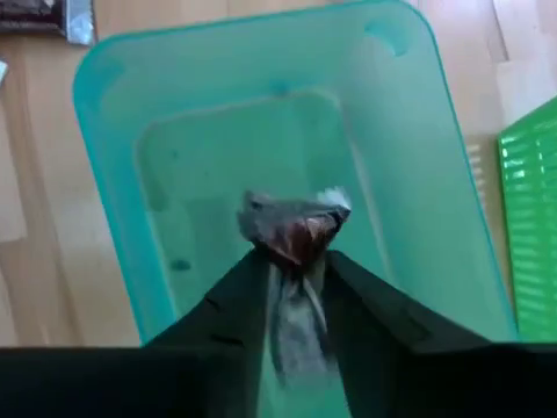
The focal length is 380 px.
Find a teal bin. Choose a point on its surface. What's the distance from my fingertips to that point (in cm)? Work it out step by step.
Where the fingertips would meet: at (304, 271), depth ≈ 10.9 cm
Teal bin: at (281, 128), depth ≈ 18.9 cm
Forward = object depth - fingertip depth = 18.9 - 10.9 = 8.0 cm
Right of the fingertips ≈ -0.4 cm
Down from the fingertips ≈ -5.8 cm
Total distance = sqrt(forward^2 + right^2 + down^2) = sqrt(8.0^2 + (-0.4)^2 + (-5.8)^2) = 9.9 cm
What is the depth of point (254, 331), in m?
0.071
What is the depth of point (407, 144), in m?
0.164
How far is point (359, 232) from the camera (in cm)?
19.5
